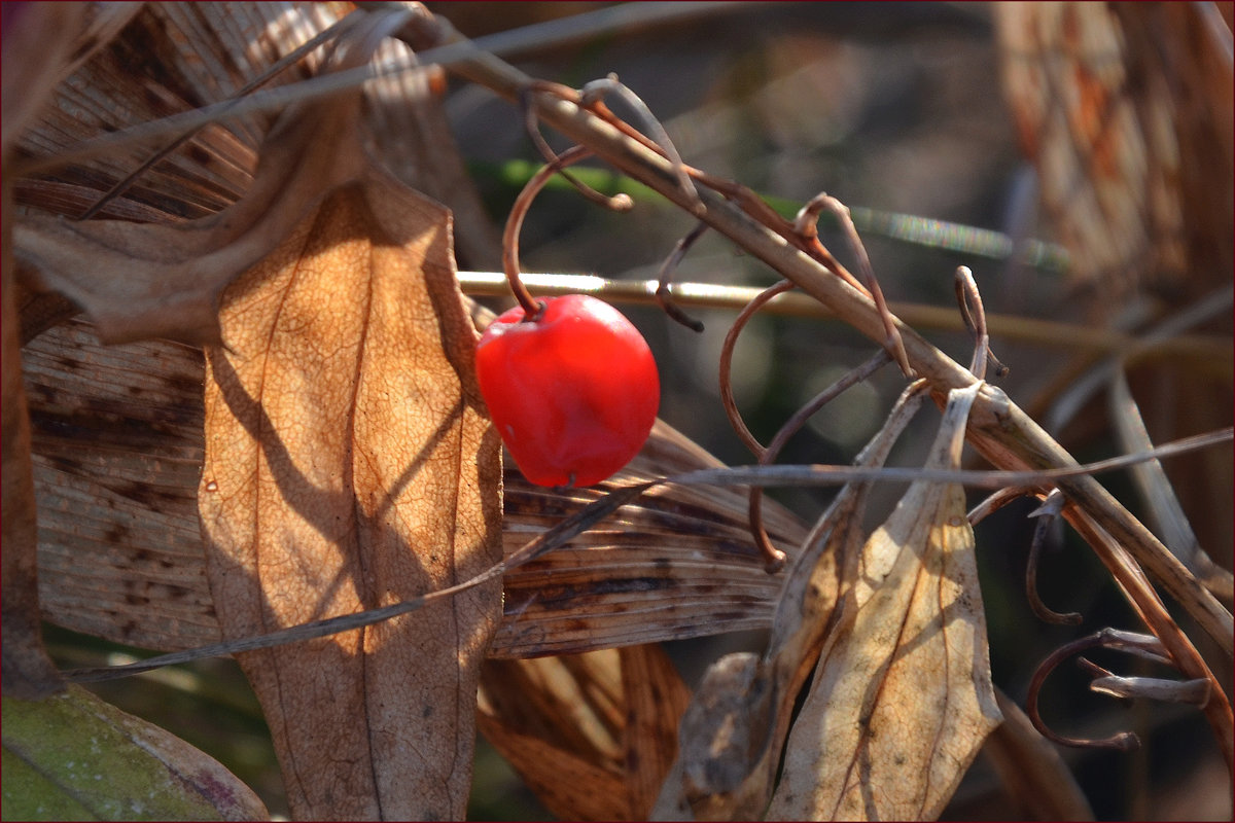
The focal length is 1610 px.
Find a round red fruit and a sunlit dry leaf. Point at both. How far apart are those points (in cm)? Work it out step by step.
Round red fruit: at (569, 389), depth: about 7.6 cm
Sunlit dry leaf: at (160, 546), depth: about 8.4 cm
Gap in the image plane: about 2.3 cm
Depth gap = 8.4 - 7.6 = 0.8 cm
Total distance = sqrt(gap in the image plane^2 + depth gap^2) = sqrt(2.3^2 + 0.8^2) = 2.4 cm
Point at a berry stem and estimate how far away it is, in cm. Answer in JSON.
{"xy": [518, 224], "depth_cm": 7.5}
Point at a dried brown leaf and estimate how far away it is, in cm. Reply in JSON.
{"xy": [190, 249], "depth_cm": 7.4}
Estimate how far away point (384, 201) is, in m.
0.078
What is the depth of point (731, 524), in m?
0.089
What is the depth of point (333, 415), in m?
0.079
